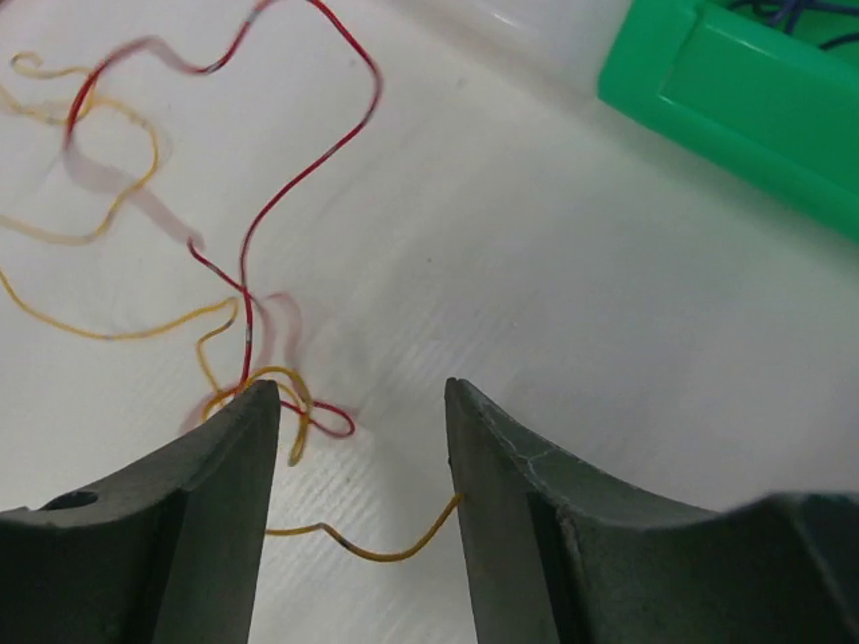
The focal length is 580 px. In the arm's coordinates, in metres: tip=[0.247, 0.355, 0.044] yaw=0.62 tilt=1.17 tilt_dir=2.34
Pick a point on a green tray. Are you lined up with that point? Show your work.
Green tray: at (808, 117)
Spot straight below the gripper: (396, 403)
Gap right in the picture ≈ 0.104 m
Gap up in the picture ≈ 0.051 m
Picture right, in the arm's axes = (cos(yaw), sin(yaw)) = (cos(0.62), sin(0.62)) = (0.814, 0.581)
Picture up, in the arm's axes = (-sin(yaw), cos(yaw)) = (-0.581, 0.814)
Move = gap right × picture right + gap up × picture up = 0.104 × (0.814, 0.581) + 0.051 × (-0.581, 0.814) = (0.055, 0.102) m
Goal = tip + move = (0.247, 0.355) + (0.055, 0.102) = (0.302, 0.457) m
Distance to move = √(0.055² + 0.102²) = 0.116 m
Lined up (within 0.02 m)? 0.116 ≥ 0.02, so no
